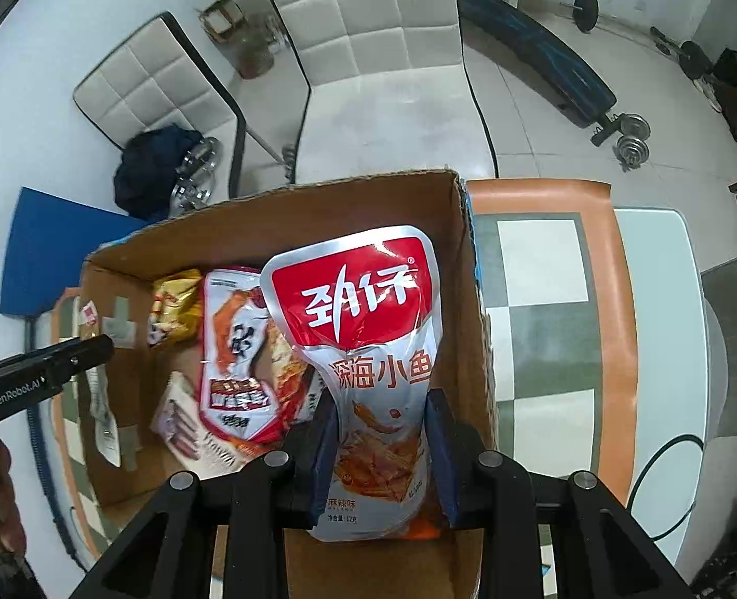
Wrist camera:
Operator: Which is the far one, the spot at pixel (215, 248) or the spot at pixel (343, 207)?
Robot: Of the spot at pixel (215, 248) and the spot at pixel (343, 207), the more distant from the viewpoint is the spot at pixel (215, 248).
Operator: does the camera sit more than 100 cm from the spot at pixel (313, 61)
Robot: No.
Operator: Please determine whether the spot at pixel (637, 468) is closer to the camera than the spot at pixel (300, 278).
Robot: No.
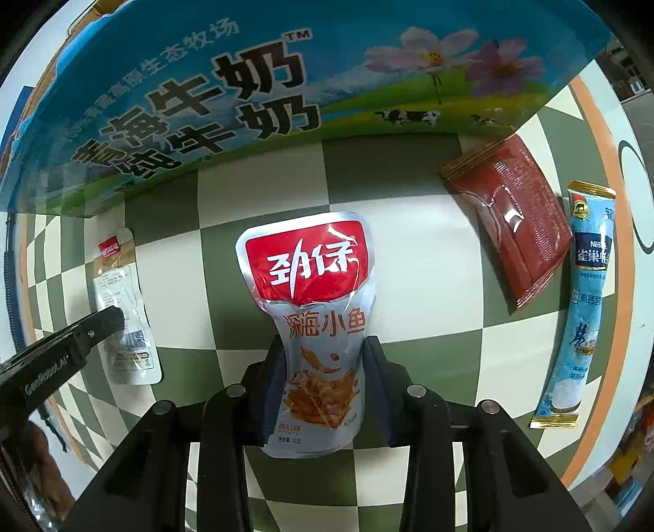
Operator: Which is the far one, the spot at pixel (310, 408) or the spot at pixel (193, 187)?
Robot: Of the spot at pixel (310, 408) and the spot at pixel (193, 187), the more distant from the viewpoint is the spot at pixel (193, 187).
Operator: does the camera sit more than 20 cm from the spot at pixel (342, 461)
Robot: No.
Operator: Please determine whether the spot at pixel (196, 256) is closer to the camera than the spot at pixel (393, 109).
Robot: No.
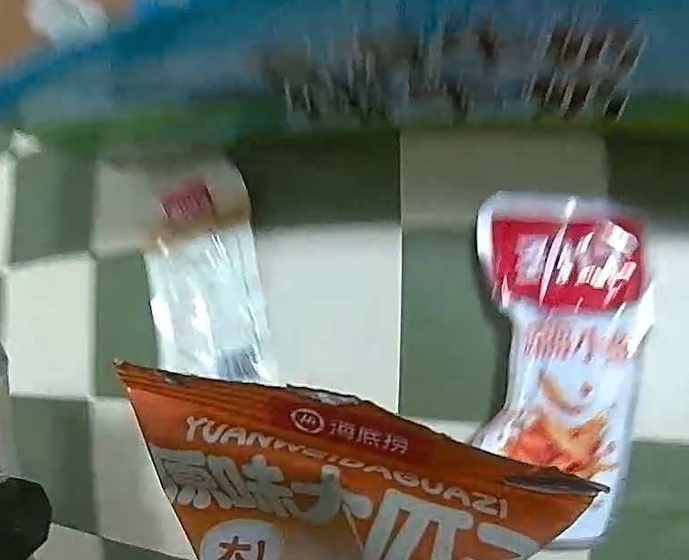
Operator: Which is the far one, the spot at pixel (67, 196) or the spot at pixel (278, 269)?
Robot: Of the spot at pixel (67, 196) and the spot at pixel (278, 269), the more distant from the viewpoint is the spot at pixel (67, 196).
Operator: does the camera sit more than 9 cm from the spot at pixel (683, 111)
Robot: Yes.
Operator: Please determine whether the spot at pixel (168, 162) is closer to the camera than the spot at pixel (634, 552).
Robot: No.
